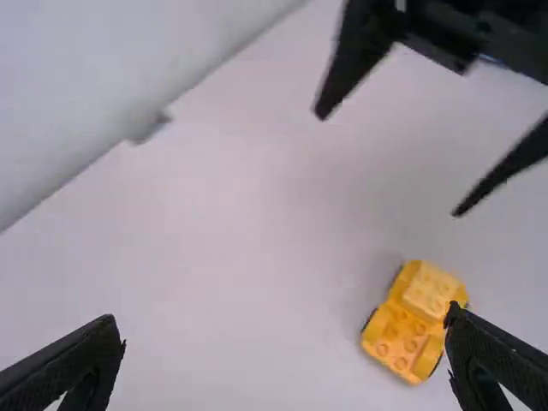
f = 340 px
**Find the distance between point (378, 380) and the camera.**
~10.7 in.

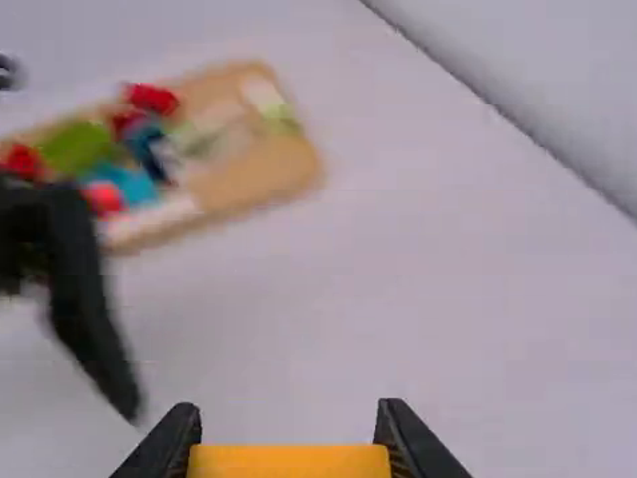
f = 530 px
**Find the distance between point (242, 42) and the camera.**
~28.7 in.

